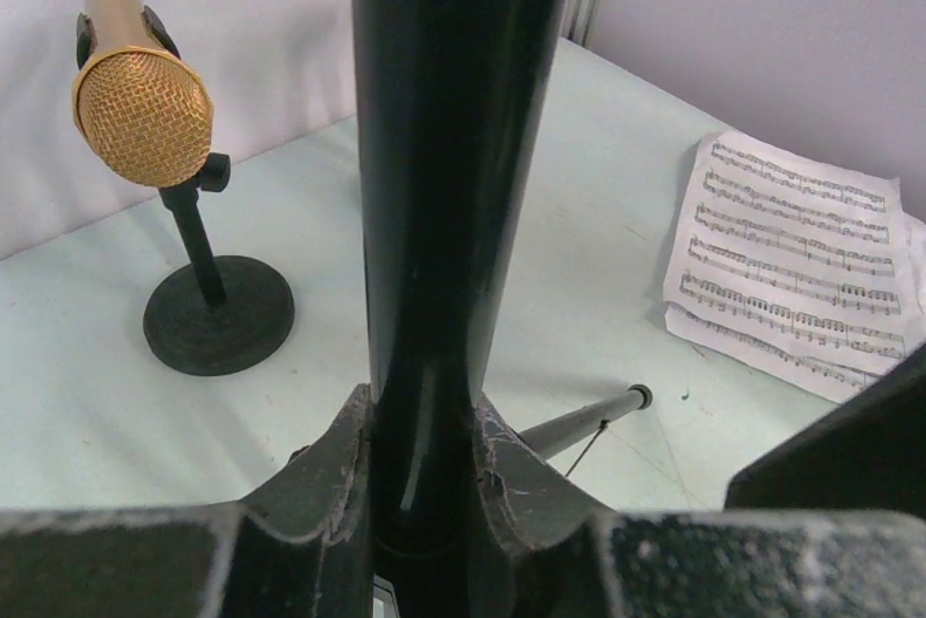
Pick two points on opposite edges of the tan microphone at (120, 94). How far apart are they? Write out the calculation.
Physical span ≈ 4.6 cm
Edges: (73, 94), (206, 94)
Span in the image = 206 − 73 = 133 px
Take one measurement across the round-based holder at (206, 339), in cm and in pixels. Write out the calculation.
Physical span ≈ 11.0 cm
Edges: (147, 338), (291, 295)
Span in the image = √((291 − 147)² + (338 − 295)²) = 150 px
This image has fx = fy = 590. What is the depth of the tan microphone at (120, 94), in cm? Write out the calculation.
Distance = focal length × physical span ÷ span in the image = 590 × 4.6 ÷ 133 = 20.4 cm
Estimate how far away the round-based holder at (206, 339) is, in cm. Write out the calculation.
Distance = focal length × physical span ÷ span in the image = 590 × 11.0 ÷ 150 = 43.3 cm
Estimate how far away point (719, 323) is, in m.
0.485
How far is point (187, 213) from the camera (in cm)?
37.3
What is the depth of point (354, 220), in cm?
54.4
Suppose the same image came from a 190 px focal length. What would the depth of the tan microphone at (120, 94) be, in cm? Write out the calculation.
Distance = focal length × physical span ÷ span in the image = 190 × 4.6 ÷ 133 = 6.6 cm
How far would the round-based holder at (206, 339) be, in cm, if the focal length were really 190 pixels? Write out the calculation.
Distance = focal length × physical span ÷ span in the image = 190 × 11.0 ÷ 150 = 13.9 cm
